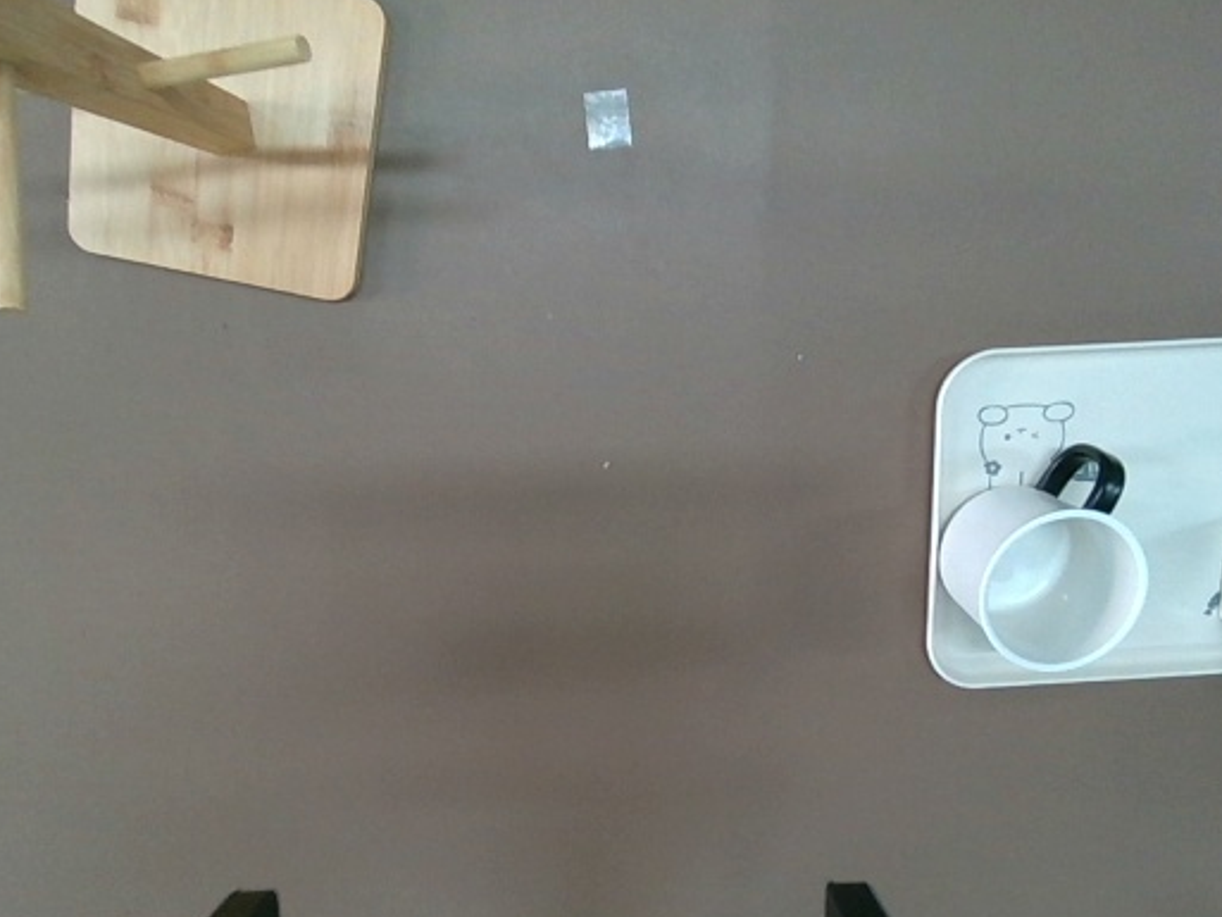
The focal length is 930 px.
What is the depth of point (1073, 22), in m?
0.502
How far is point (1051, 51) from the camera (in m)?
0.506
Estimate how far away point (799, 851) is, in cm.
65.0
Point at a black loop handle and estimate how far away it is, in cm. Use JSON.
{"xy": [1063, 470], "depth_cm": 55.2}
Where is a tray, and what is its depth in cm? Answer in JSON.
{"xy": [1220, 427], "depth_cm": 56.7}
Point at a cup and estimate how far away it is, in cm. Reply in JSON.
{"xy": [1051, 577], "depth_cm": 59.4}
